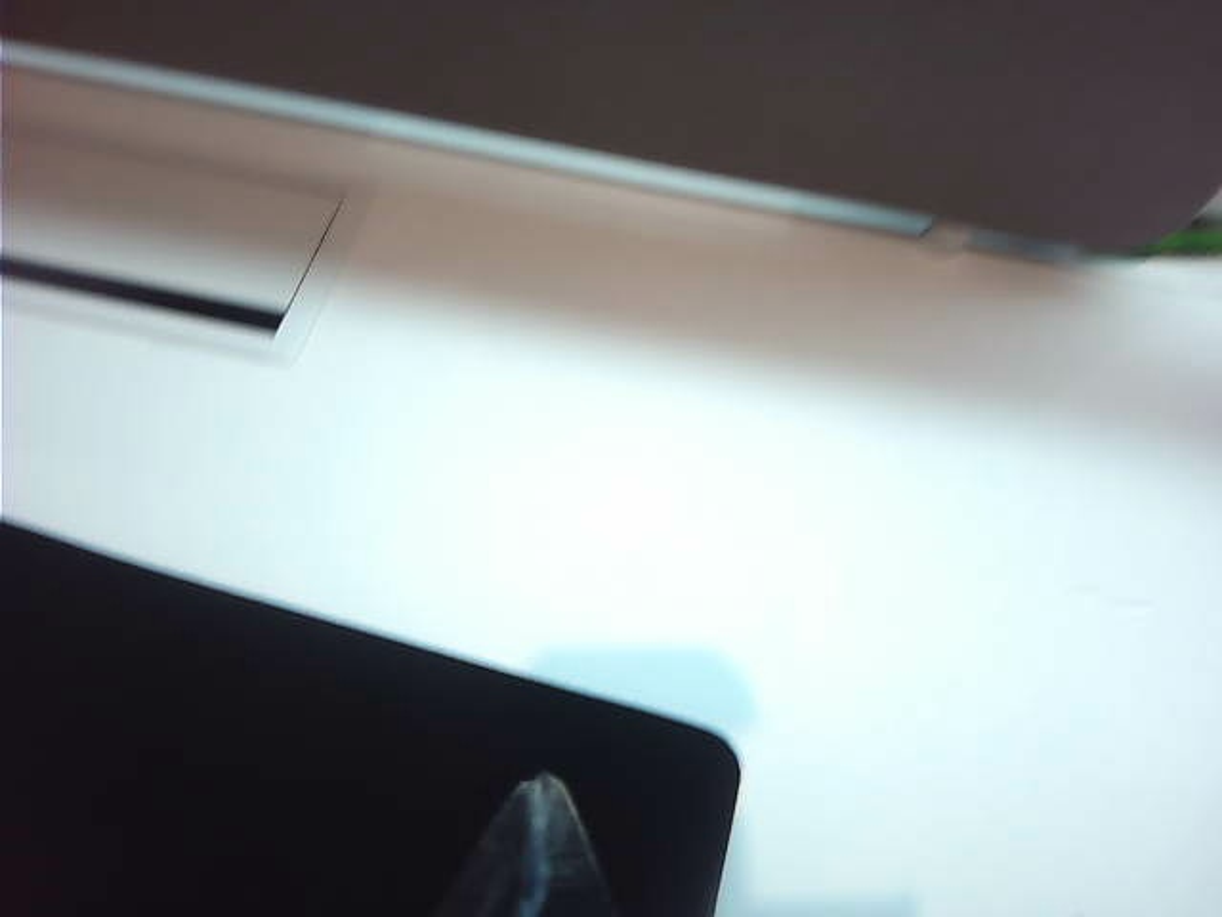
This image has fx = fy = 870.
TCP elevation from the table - 24.3 cm
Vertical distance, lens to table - 34.5 cm
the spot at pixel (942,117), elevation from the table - 7.8 cm
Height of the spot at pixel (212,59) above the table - 3.1 cm
